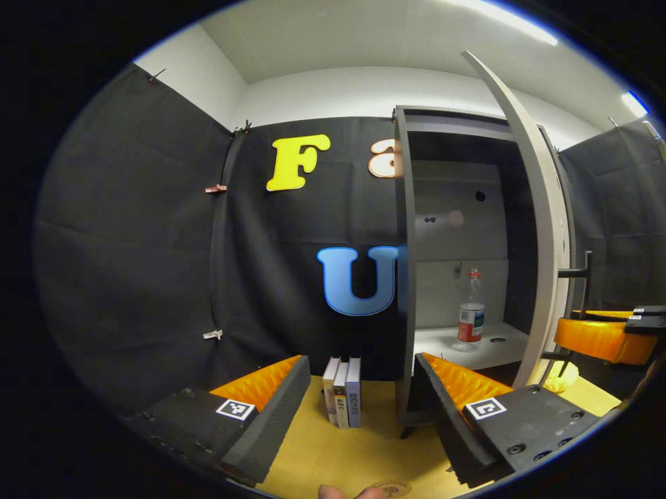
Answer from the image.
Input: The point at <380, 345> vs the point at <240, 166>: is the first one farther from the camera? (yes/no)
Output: no
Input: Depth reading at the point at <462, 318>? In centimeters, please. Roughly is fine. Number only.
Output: 43
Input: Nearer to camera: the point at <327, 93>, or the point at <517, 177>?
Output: point at <517, 177>
